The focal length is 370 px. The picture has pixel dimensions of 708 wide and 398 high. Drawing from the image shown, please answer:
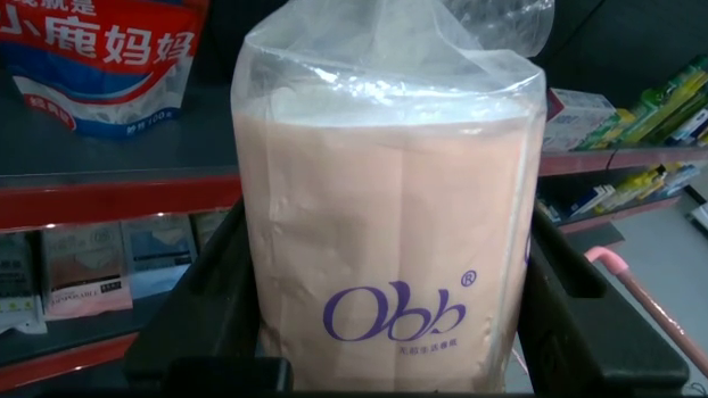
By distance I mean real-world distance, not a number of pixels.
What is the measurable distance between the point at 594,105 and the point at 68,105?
73.9cm

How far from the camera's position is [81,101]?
1.023 ft

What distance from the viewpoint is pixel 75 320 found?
0.580 m

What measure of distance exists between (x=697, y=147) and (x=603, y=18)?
534mm

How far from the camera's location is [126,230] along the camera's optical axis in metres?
0.637

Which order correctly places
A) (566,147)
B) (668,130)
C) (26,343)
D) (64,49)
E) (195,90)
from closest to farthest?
(64,49), (195,90), (26,343), (566,147), (668,130)

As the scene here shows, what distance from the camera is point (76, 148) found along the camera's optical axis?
0.324 meters

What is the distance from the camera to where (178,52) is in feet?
1.042

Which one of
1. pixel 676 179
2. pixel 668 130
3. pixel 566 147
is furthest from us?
pixel 676 179

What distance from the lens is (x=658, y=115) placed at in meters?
0.915

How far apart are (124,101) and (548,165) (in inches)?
26.70

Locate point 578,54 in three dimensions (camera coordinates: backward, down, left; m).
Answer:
(-1.013, -0.396, -0.613)

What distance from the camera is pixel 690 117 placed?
100.7 cm

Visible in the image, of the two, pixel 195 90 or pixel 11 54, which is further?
pixel 195 90

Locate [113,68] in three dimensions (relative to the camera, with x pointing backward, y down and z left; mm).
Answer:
(-294, -104, 193)

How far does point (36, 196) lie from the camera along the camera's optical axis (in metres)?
0.295

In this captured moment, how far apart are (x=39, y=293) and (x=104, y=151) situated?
1.285 ft

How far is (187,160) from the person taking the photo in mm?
360

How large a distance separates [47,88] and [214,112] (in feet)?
0.476

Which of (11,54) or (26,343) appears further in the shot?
(26,343)

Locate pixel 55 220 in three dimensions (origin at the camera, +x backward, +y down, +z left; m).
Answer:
(-0.310, 0.018, 0.252)

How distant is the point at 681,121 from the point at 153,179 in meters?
1.277

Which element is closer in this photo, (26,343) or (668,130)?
(26,343)
